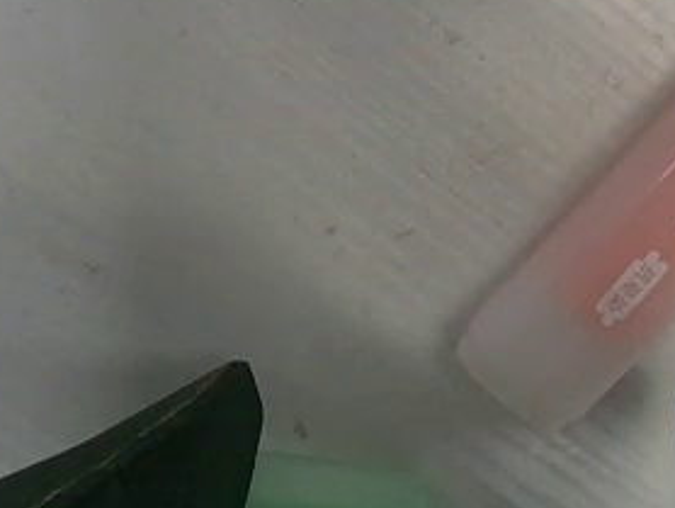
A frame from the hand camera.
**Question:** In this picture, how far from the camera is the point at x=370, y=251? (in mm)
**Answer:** About 151 millimetres.

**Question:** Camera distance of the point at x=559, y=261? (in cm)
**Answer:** About 14.0 centimetres.

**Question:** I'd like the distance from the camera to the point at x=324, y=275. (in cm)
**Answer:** About 15.3 centimetres.

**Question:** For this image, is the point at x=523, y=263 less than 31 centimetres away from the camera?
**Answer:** Yes.

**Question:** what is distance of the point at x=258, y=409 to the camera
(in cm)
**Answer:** About 15.7 centimetres.

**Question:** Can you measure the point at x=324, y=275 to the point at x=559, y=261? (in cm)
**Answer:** About 3.7 centimetres.

